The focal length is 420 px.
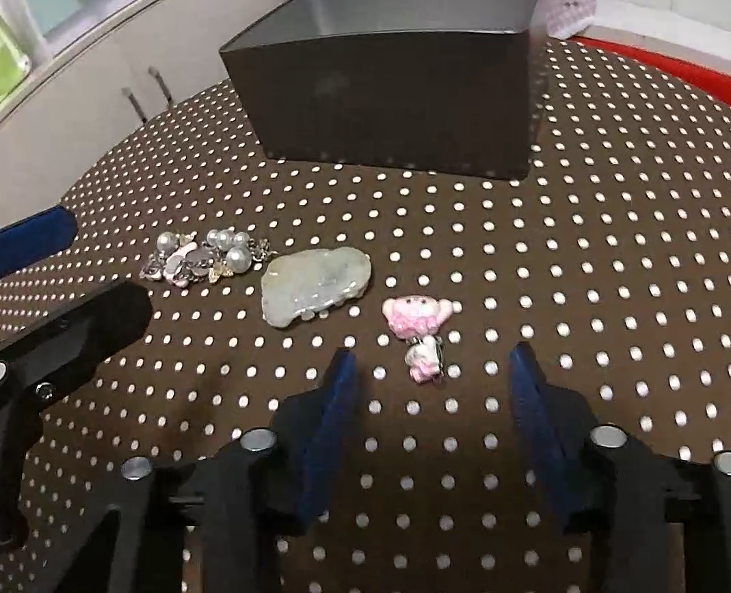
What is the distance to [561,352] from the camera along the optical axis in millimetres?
122

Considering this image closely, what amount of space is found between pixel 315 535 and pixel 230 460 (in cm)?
5.4

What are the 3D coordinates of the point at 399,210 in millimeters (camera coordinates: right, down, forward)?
(14, -36, 175)

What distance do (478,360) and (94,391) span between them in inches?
6.60

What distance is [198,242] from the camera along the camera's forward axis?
0.648 feet

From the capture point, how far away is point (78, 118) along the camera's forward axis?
2.001 feet

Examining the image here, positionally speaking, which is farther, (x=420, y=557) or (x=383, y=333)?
(x=383, y=333)

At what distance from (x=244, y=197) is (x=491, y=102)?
0.13 meters

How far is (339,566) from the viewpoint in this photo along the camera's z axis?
0.344 feet

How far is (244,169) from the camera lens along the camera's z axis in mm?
225

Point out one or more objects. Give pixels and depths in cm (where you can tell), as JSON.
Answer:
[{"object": "pink doll charm", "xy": [420, 326], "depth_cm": 13.5}, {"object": "open dark metal tin", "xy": [390, 77], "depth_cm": 14.9}, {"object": "pearl charm bracelet", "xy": [208, 255]}, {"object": "pale green jade pendant", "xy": [314, 285], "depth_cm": 15.1}, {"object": "polka-dot table", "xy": [643, 316], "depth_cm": 11.9}]

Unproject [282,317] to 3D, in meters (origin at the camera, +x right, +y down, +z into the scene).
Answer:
(-0.030, 0.008, 0.150)

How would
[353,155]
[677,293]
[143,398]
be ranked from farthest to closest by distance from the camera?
[353,155]
[143,398]
[677,293]

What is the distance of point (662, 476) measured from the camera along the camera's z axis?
0.187ft

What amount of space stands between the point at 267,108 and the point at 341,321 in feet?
0.38

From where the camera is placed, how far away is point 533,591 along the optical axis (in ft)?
0.28

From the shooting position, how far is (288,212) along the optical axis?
192 mm

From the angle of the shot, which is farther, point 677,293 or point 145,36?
point 145,36
